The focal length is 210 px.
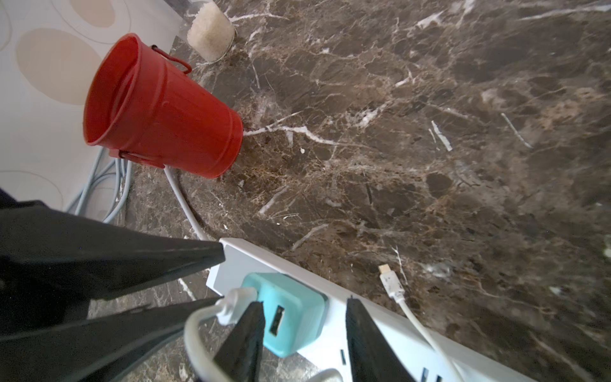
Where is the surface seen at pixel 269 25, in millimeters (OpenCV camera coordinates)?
(-47, -204, 283)

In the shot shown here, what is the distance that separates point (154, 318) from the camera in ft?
0.283

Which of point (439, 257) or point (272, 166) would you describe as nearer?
point (439, 257)

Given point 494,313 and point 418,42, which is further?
point 418,42

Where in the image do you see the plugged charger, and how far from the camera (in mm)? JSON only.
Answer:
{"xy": [298, 317], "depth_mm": 106}

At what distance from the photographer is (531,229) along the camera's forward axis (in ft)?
0.420

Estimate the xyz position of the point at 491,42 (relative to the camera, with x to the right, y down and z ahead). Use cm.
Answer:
(13.9, -10.2, 15.8)

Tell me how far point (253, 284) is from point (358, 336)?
0.203ft

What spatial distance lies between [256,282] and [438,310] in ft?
0.395

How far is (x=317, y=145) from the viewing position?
0.211 m

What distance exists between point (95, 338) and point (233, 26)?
0.376 meters

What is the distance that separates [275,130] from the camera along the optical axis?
0.789ft

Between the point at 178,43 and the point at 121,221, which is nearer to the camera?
the point at 121,221

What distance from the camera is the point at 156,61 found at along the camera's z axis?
0.181 meters

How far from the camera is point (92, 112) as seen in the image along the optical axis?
0.203 m

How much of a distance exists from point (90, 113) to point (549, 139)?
0.365 m

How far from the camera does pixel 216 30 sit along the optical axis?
29.7 centimetres

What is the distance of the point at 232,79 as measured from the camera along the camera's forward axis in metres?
0.297
